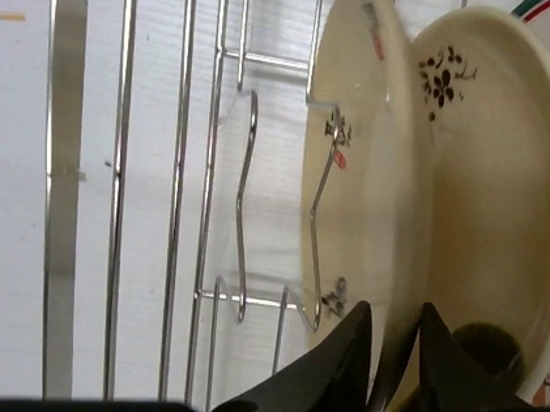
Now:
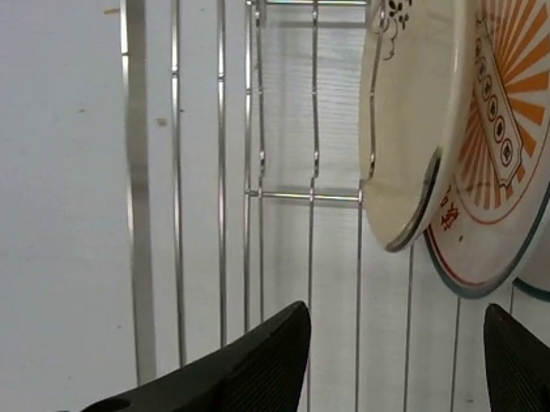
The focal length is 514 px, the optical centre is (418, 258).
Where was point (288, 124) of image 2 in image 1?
[252, 198]
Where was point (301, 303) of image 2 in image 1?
moved
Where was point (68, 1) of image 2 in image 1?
out of view
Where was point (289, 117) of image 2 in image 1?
[254, 191]
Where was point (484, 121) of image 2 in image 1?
hidden
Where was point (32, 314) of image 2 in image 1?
out of view
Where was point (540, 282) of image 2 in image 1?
out of view
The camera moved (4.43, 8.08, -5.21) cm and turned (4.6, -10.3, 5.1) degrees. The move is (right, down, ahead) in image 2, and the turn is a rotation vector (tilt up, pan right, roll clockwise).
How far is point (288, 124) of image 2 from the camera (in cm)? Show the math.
Same point in image 1: (252, 198)
Lens distortion: small
With the camera's turn undone = (252, 198) rotated by (-4.6, 10.3, -5.1) degrees = (347, 251)
Disparity in y = 251 − 124 = 127 px
Pixels from centre = 251 − 258 = -7 px
Depth = (focal length × move down − pixels from centre × move ahead) / disparity = (514 × 8.08 − (-7) × (-5.21)) / 127 = (4153.12 − 36.47) / 127 = 4116.65 / 127 = 32.4 cm
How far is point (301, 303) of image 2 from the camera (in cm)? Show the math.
Same point in image 1: it moved, so can't triangulate
Depth ≈ 14.9 cm
